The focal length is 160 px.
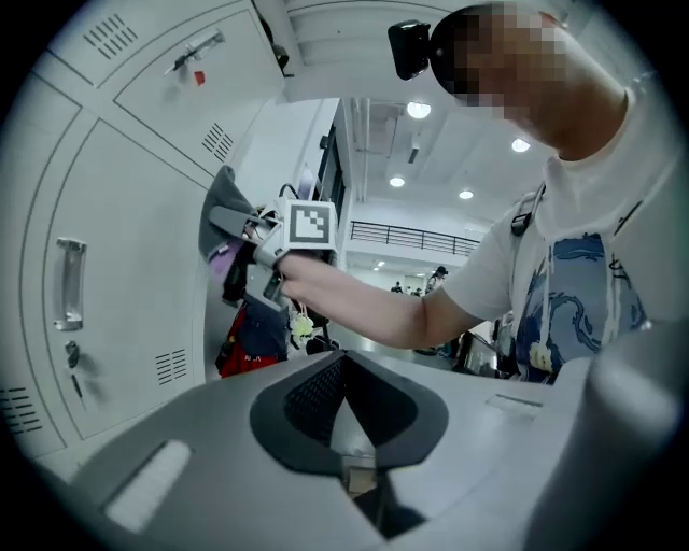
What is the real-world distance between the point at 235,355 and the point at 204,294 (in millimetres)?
520

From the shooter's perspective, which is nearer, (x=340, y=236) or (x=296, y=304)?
(x=296, y=304)

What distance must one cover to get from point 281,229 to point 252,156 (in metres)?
1.11

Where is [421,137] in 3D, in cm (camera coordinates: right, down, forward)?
(201.0, -358.8, 333.1)

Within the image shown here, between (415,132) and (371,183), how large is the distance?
2517 millimetres

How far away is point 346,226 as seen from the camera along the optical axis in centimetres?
546.3

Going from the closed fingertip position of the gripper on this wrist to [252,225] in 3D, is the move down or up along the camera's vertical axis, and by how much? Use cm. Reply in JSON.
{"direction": "up", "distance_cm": 11.5}

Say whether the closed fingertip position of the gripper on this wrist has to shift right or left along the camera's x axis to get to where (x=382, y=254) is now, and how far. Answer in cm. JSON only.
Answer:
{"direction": "right", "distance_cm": 136.8}

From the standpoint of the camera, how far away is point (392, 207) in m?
6.11

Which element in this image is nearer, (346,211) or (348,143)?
(348,143)

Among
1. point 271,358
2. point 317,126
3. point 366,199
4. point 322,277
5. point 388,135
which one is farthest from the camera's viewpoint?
point 366,199

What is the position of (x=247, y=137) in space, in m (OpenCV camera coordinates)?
(-0.246, -0.338, 0.298)

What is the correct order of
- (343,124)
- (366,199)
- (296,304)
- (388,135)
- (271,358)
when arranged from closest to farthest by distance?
(271,358), (296,304), (343,124), (388,135), (366,199)

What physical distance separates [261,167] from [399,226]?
18.894 feet

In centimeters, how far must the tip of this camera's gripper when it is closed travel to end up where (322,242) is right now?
13.5

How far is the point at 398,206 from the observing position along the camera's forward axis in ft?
20.01

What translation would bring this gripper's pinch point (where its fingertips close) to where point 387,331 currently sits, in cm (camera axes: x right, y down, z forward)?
(5.7, 4.0, 13.1)

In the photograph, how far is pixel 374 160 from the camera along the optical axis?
15.014 feet

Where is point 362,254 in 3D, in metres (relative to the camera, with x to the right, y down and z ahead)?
(0.631, -0.676, 6.061)

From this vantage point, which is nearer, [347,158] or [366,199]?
[347,158]

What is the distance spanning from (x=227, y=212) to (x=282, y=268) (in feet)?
0.37

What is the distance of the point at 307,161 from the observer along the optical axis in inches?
65.65

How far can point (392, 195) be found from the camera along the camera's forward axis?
5.96 m

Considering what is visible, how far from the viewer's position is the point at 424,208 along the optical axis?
234.01 inches

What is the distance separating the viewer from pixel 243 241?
0.697 ft

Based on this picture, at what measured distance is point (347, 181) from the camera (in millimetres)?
5111

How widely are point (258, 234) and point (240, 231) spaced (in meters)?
0.03
